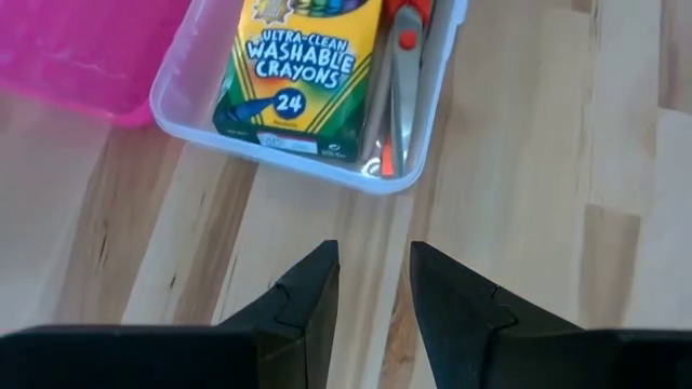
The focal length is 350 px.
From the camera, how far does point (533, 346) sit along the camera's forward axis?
0.049 m

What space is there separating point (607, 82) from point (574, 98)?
24 millimetres

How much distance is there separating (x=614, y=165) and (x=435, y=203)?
0.109 m

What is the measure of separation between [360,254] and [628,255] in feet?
0.489

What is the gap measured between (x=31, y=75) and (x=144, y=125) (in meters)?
0.066

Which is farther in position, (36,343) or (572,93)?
(572,93)

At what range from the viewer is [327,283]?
76 millimetres

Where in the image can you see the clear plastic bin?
(283,159)

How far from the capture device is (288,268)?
18.2 cm

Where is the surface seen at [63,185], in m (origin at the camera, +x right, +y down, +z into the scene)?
(-0.156, -0.007, 0.190)

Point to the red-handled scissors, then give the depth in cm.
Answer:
[403,80], 17.9 cm

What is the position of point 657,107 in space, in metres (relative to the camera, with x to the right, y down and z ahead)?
(0.186, -0.054, 0.208)

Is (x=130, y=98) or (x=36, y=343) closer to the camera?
(x=36, y=343)

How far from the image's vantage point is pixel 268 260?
0.182 metres

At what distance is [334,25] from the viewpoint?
0.174 meters

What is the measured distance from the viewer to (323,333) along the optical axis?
74 millimetres

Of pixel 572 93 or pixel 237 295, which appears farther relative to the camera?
pixel 572 93

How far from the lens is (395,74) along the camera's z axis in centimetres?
18.3

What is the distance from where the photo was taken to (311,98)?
6.56 inches

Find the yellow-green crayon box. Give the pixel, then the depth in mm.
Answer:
(300, 75), 168 mm
